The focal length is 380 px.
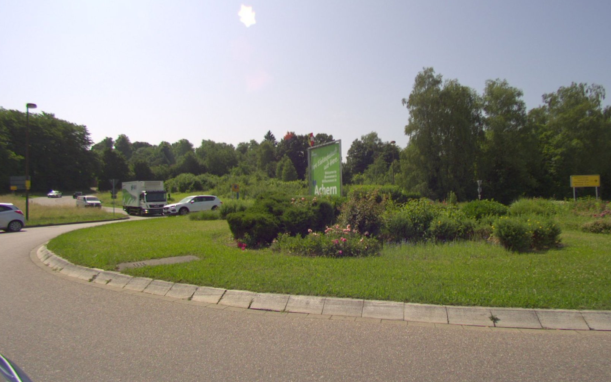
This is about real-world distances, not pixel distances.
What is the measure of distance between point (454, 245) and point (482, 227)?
1232 millimetres

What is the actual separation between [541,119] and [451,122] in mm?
28656

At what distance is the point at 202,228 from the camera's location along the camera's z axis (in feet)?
48.7

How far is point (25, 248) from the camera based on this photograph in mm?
11832

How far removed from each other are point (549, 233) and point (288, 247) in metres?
5.90

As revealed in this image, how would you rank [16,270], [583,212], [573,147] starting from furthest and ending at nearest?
[573,147] → [583,212] → [16,270]

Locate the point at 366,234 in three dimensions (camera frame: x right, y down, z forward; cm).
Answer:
(150, 104, 923)

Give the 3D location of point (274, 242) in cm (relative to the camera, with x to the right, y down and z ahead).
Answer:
(-73, 118, 889)

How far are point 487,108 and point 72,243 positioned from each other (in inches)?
2162

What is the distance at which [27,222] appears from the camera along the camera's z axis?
20116mm

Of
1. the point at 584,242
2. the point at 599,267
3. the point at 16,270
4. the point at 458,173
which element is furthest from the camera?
the point at 458,173

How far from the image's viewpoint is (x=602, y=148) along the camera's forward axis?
59638 mm

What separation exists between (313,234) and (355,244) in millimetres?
1684

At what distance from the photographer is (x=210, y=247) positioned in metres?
9.15

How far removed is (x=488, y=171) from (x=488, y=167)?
22.4 inches

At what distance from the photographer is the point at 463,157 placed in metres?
48.8

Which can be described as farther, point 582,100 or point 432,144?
point 582,100

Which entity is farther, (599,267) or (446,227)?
(446,227)

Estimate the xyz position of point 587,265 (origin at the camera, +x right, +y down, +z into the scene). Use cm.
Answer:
(511, 132, 668)

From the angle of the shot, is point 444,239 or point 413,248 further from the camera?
point 444,239

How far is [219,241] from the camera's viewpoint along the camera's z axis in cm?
1066

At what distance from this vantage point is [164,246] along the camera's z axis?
945cm

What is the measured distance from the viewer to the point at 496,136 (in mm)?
50492
